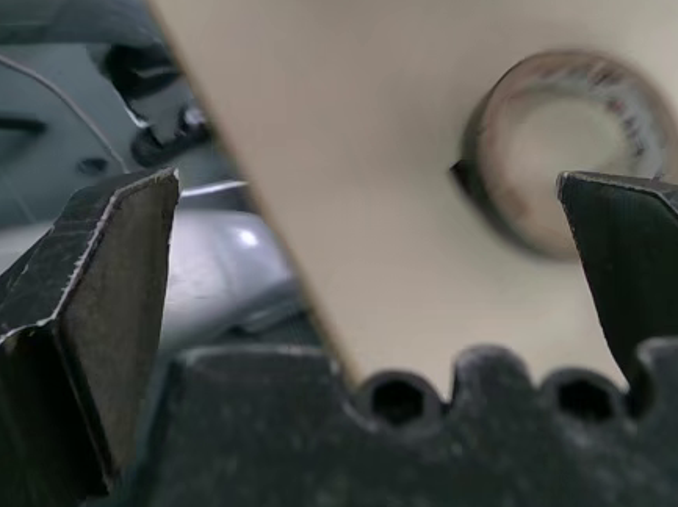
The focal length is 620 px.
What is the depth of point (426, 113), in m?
0.168
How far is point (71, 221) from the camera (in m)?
0.073
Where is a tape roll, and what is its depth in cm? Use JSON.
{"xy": [572, 151], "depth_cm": 15.4}
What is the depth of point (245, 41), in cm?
17.3
